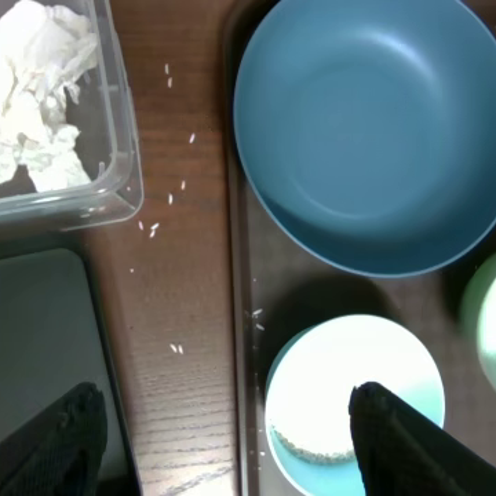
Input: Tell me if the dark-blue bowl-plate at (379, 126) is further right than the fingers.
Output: Yes.
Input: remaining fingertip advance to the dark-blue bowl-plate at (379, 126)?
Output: Around 10.6 inches.
